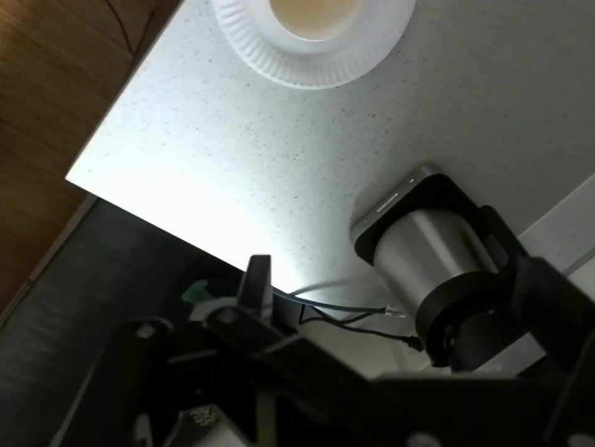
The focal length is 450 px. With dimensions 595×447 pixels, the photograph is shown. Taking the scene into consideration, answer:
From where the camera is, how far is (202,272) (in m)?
1.123

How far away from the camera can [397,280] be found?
1.999ft

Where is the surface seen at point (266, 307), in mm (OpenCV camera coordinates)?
(-9, 25, 138)

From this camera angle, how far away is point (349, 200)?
665 millimetres

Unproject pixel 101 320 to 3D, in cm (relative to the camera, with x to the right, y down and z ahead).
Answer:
(-51.3, 25.4, 120.2)

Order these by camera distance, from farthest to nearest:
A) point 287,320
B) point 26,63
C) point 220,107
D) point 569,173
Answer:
1. point 26,63
2. point 287,320
3. point 569,173
4. point 220,107

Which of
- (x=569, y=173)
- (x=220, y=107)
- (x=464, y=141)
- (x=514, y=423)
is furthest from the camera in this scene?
(x=569, y=173)

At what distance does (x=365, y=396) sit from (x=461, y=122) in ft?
1.997

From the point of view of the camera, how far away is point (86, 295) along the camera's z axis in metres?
1.150

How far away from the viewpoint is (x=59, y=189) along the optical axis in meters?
1.518

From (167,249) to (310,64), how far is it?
71.0 centimetres

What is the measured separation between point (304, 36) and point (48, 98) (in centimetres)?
111.7

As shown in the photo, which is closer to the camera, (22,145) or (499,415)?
(499,415)

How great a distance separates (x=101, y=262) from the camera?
3.622ft

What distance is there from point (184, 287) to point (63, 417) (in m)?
0.649

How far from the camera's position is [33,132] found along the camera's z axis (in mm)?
1397

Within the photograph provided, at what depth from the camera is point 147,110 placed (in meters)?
0.535

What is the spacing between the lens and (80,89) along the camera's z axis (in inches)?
53.11

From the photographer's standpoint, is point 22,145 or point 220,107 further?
point 22,145

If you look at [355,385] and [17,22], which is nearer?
[355,385]

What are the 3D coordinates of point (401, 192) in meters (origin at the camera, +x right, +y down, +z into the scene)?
(0.148, -0.043, 0.641)

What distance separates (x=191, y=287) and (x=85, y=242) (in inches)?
10.33

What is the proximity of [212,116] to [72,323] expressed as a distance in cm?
88.5
